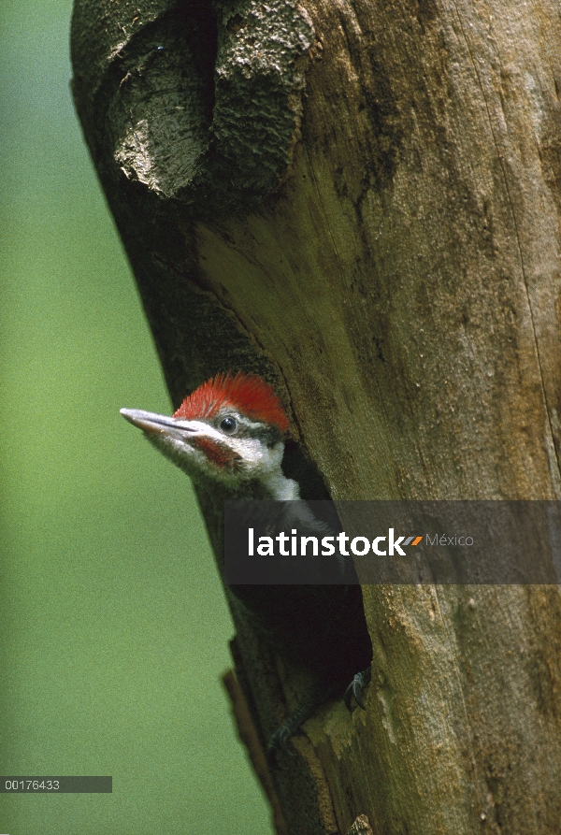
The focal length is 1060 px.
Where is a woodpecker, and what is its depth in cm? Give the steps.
Pixel: (258, 469)
Opposite edges: (205, 382), (351, 708)
Span in pixels = sqrt((351 - 205)^2 + (708 - 382)^2) = 357 px
Real span: about 20.0 cm
Distance from the camera = focal length * real span / span in pixels = 1060 * 20.0 / 357 = 59.4 cm
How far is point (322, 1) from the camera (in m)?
0.511
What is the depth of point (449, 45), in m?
0.506
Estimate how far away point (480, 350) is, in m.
0.507
